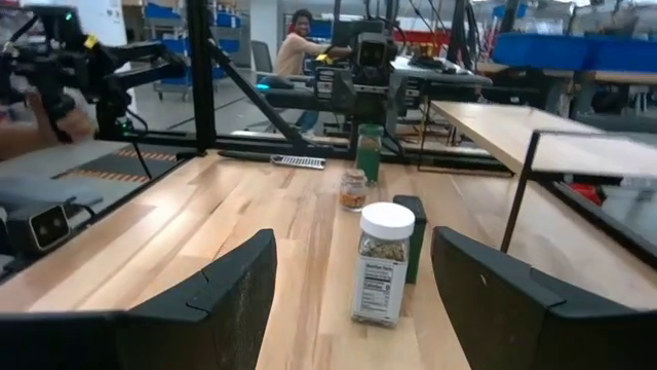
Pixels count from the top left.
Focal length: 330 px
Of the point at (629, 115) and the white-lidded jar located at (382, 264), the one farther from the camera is the point at (629, 115).
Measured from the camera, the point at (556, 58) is 226.4 centimetres away.
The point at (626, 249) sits 46.1 centimetres from the camera.
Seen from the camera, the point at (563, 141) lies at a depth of 39.6 centimetres.
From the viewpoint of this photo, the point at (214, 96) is 74.3 centimetres away.
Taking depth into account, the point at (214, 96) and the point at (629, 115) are 309.1 centimetres apart.
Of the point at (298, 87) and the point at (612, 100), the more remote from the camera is the point at (612, 100).
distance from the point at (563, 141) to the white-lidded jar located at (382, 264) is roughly 28.9 centimetres
